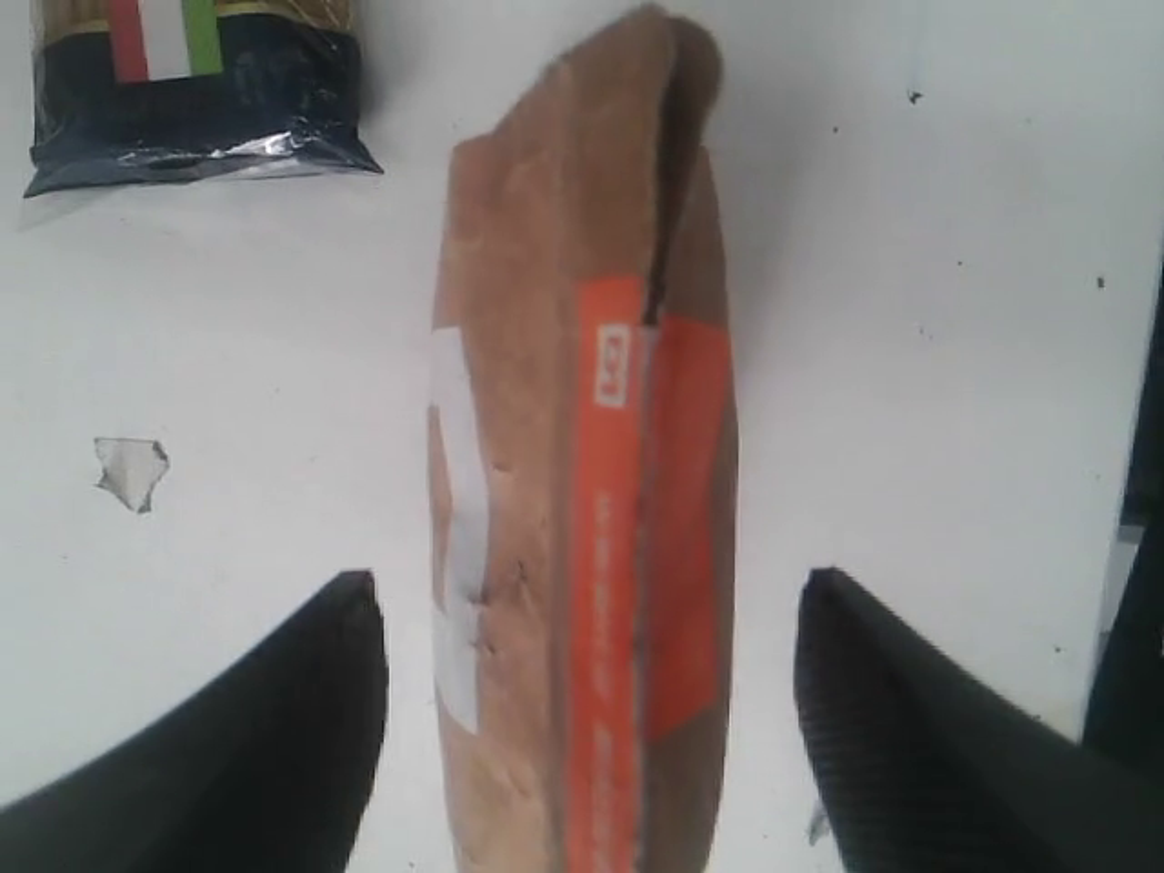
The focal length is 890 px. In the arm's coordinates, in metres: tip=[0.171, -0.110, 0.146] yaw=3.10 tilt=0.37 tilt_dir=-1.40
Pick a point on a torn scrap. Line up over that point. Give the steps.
Torn scrap: at (135, 464)
Where the gripper would land: (622, 508)
Offset right in the picture ≈ -0.145 m
Offset up in the picture ≈ 0.012 m
Picture right, in the arm's axes = (cos(yaw), sin(yaw)) = (cos(3.10), sin(3.10)) = (-0.999, 0.042)
Picture up, in the arm's axes = (-sin(yaw), cos(yaw)) = (-0.042, -0.999)
Move = offset right * picture right + offset up * picture up = -0.145 * (-0.999, 0.042) + 0.012 * (-0.042, -0.999) = (0.144, -0.018) m
New position = tip + move = (0.171, -0.110) + (0.144, -0.018) = (0.315, -0.128) m
Distance to move = sqrt(0.144^2 + (-0.018)^2) = 0.145 m
Already lined up (within 0.02 m)? 0.145 >= 0.02, so no
